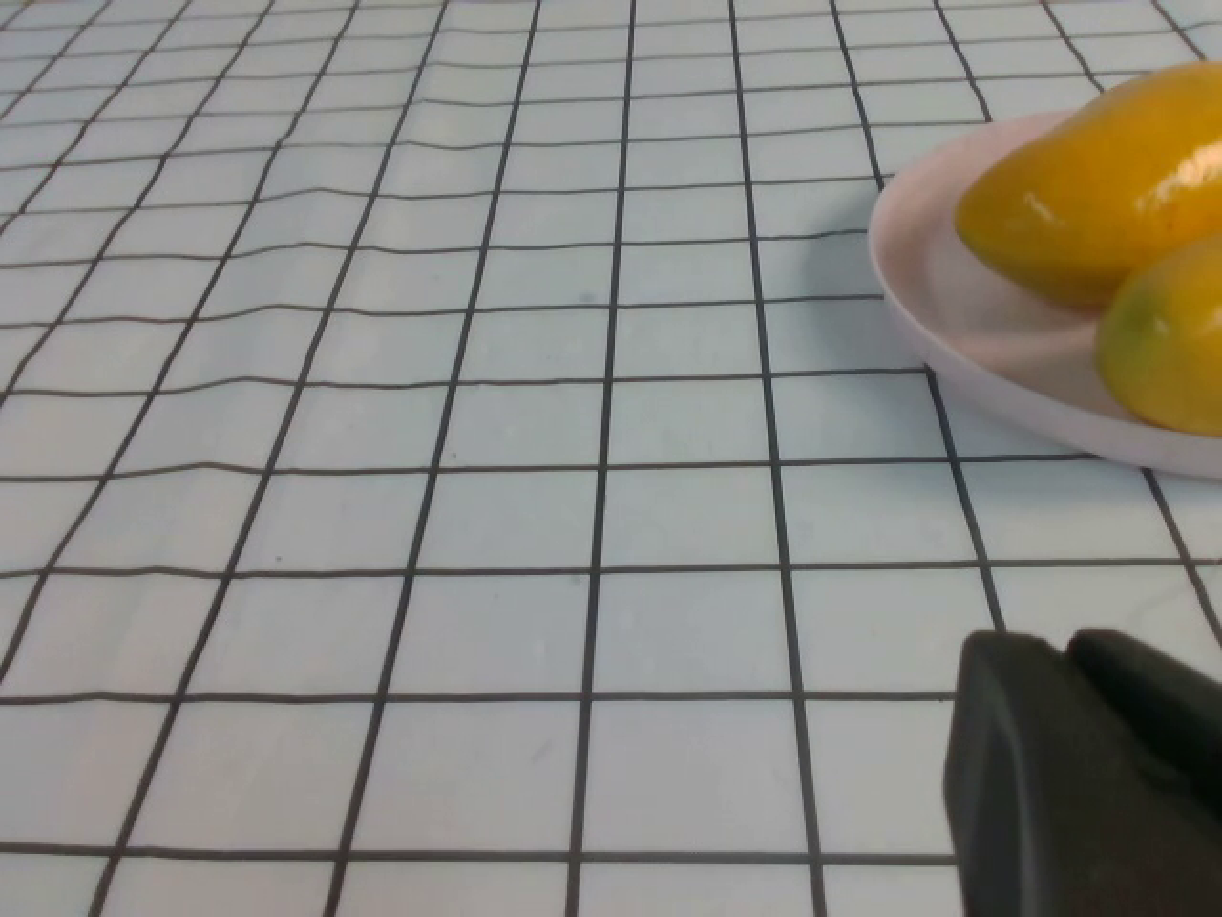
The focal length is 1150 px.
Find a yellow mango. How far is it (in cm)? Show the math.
Location: (1159, 333)
Edge pixels: (1158, 262), (1158, 425)
Size in the image = 425 - 262 = 163 px
Real size ≈ 3.9 cm
Depth = focal length × real size / size in the image = 1150 × 3.9 / 163 = 27.5 cm
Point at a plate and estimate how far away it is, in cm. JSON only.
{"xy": [1016, 354], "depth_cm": 34.3}
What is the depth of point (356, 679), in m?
0.28
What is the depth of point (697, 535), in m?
0.30
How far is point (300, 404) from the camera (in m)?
0.36
